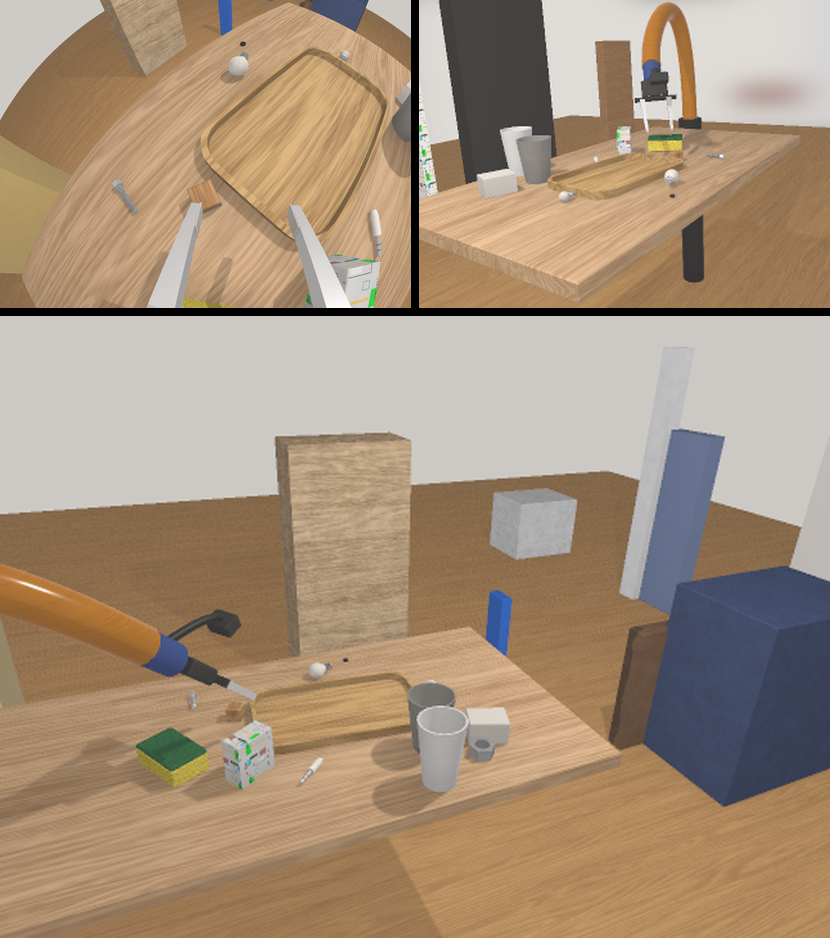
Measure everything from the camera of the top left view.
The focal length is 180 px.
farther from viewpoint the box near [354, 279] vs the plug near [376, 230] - the plug
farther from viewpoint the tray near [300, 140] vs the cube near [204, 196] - the tray
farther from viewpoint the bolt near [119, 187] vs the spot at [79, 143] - the spot at [79, 143]
